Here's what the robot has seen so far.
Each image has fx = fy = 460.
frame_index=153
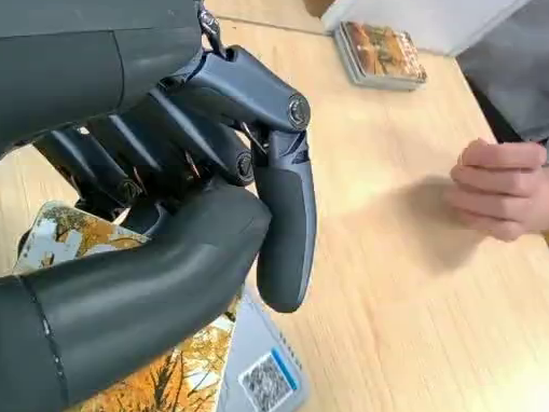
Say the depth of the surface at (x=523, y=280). About 41.4 cm.
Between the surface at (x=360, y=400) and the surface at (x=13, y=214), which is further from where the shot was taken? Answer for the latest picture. The surface at (x=360, y=400).
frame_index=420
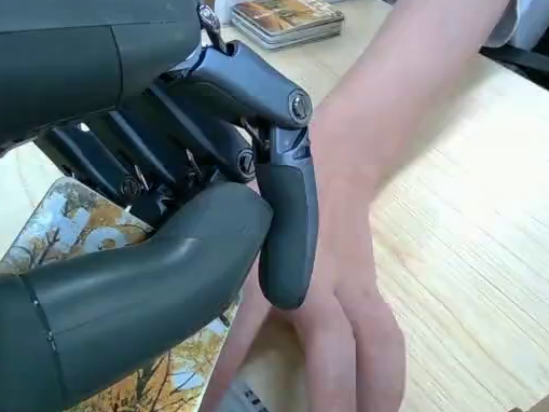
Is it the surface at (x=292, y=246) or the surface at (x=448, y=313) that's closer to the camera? The surface at (x=292, y=246).
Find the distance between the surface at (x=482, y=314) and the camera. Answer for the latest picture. About 22.3 cm.
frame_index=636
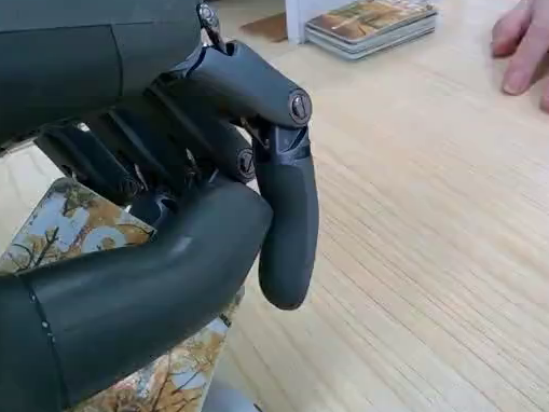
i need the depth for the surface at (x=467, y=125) About 26.2 cm.
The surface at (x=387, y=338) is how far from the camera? About 16.1 cm.
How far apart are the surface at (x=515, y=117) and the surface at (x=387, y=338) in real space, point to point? About 17.5 cm.
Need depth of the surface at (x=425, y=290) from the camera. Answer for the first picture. About 34.3 cm.
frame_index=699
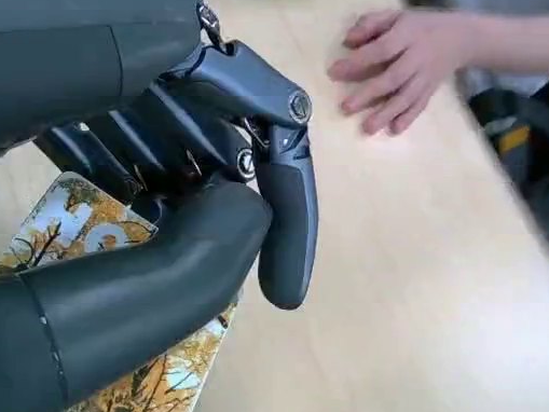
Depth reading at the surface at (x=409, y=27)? About 35.8 cm.
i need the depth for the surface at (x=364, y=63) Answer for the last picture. About 35.9 cm.
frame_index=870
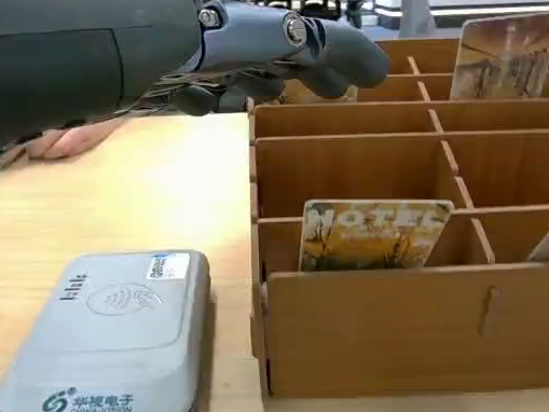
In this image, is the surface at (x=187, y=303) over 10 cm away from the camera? Yes.
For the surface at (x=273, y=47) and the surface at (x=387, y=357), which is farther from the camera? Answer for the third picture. The surface at (x=273, y=47).
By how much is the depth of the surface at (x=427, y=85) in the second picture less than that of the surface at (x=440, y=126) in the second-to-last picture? 13.0 cm.
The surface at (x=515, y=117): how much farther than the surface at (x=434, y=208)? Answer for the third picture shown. About 5.6 cm.
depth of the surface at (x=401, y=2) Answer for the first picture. About 39.9 cm.
